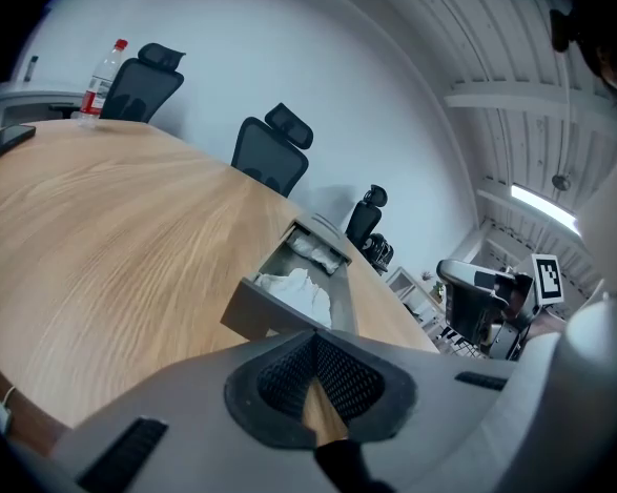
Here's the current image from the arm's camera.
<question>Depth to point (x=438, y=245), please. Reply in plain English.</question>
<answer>Point (x=438, y=245) lies at roughly 99.2 in from the camera.</answer>
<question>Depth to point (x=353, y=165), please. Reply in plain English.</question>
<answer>Point (x=353, y=165) lies at roughly 59.5 in from the camera.</answer>
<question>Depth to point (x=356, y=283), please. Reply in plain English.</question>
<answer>Point (x=356, y=283) lies at roughly 15.4 in from the camera.</answer>
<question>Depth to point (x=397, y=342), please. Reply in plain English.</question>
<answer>Point (x=397, y=342) lies at roughly 10.3 in from the camera.</answer>
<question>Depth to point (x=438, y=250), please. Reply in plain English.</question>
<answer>Point (x=438, y=250) lies at roughly 102.3 in from the camera.</answer>
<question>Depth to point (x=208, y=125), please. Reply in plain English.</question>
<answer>Point (x=208, y=125) lies at roughly 40.5 in from the camera.</answer>
